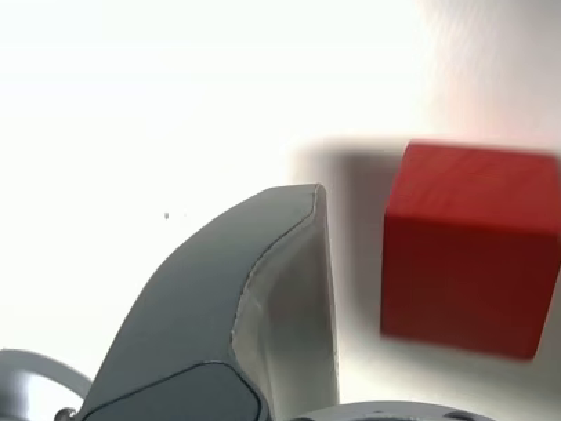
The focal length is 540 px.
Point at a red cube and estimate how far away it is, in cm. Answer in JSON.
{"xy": [476, 217], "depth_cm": 12.3}
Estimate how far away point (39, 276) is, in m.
0.242
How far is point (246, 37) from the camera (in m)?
0.154
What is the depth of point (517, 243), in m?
0.121
